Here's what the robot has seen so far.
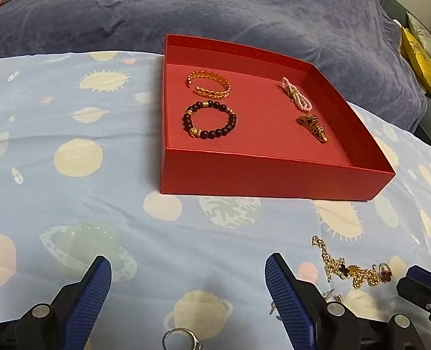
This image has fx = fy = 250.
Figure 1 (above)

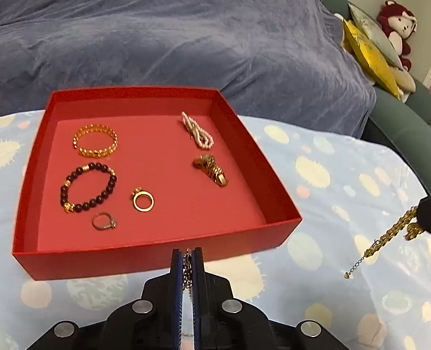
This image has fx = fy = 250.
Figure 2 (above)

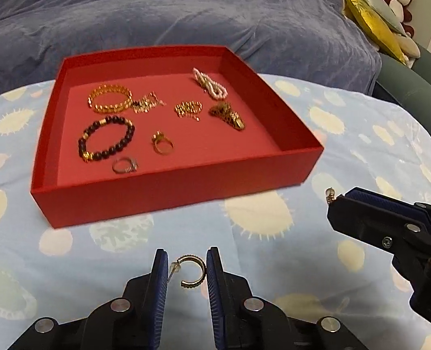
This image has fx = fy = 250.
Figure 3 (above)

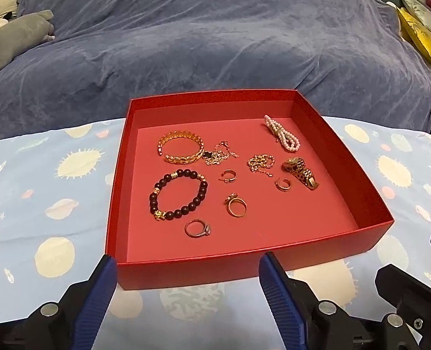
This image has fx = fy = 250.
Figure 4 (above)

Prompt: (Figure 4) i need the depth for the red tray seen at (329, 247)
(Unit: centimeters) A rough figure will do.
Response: 18 cm

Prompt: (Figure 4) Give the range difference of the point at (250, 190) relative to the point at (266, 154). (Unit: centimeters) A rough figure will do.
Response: -5 cm

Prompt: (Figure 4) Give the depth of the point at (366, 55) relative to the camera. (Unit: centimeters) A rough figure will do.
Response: 77 cm

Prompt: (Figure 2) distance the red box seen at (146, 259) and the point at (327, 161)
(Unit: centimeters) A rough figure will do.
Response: 35 cm

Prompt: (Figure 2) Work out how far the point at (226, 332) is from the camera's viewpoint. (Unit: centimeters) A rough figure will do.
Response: 7 cm

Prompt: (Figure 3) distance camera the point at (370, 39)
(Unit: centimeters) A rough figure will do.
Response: 103 cm

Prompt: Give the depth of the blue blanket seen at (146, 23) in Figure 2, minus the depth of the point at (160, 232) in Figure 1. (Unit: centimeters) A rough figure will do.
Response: 58 cm

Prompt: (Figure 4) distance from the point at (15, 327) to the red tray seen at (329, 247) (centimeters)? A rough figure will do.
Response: 21 cm

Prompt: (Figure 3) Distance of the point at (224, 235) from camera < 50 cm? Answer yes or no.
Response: Yes

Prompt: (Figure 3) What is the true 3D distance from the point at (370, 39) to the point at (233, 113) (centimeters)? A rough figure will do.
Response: 131 cm

